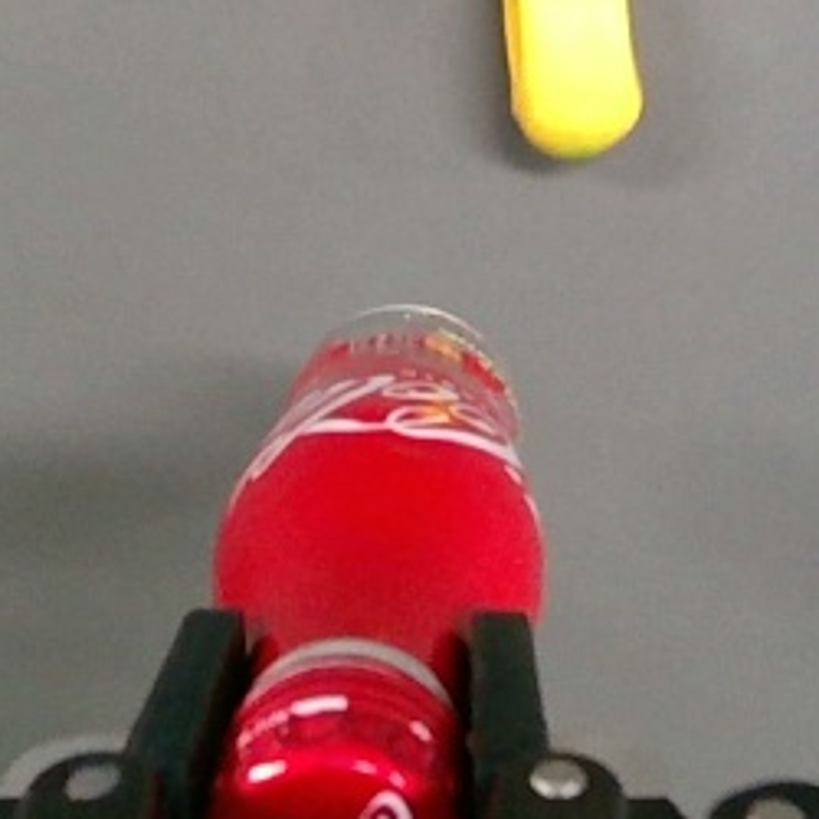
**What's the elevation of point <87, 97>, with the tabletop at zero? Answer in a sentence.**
It's 0.0 centimeters up.

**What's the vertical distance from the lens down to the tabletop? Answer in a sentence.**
The camera is at 46.5 centimeters.

